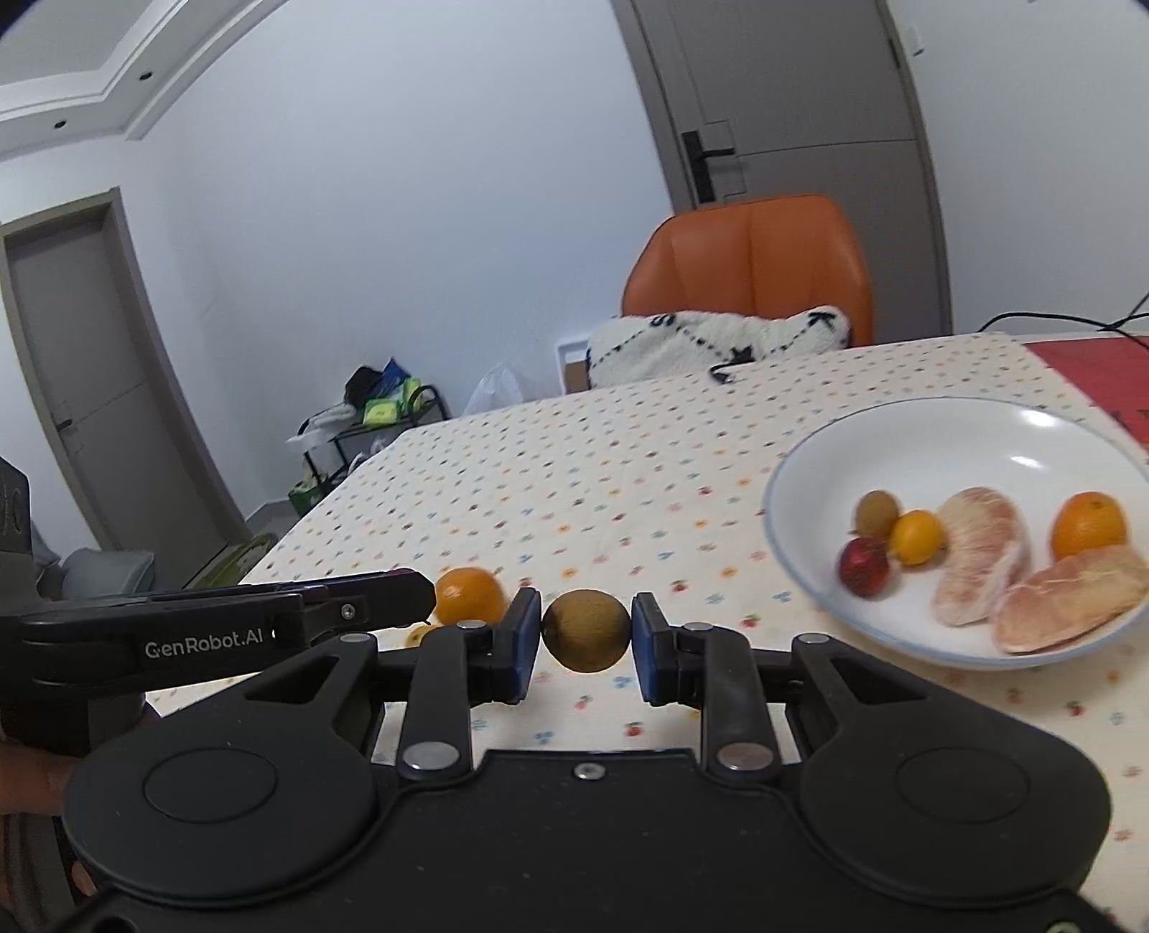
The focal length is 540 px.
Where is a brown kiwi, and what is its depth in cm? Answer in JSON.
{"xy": [586, 630], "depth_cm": 12.3}
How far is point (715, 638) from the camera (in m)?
0.10
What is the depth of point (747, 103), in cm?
128.2
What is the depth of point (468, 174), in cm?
157.1
